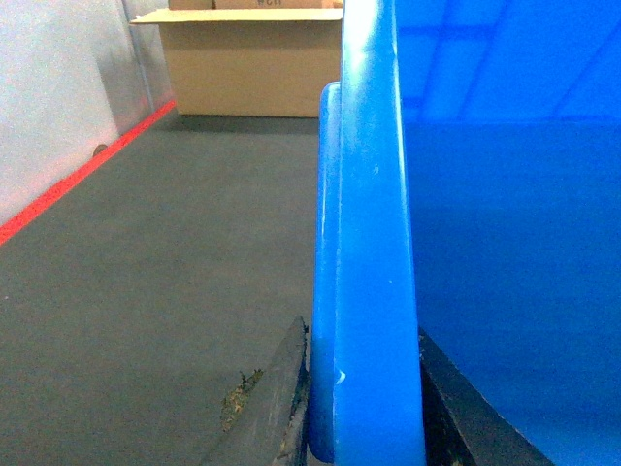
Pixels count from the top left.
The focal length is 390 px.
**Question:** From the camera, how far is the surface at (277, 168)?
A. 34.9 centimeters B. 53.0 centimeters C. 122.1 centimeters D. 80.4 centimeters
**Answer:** D

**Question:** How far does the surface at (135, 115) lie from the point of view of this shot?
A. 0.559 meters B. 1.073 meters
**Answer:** B

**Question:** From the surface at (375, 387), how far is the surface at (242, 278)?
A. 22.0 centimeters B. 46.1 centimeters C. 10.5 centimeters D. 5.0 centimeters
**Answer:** B

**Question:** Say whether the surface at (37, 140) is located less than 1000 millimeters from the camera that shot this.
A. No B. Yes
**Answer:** B

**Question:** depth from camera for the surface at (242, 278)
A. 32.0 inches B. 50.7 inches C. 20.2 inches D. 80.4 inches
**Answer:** C

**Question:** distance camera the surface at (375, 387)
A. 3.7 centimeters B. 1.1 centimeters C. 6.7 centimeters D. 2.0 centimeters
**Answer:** C

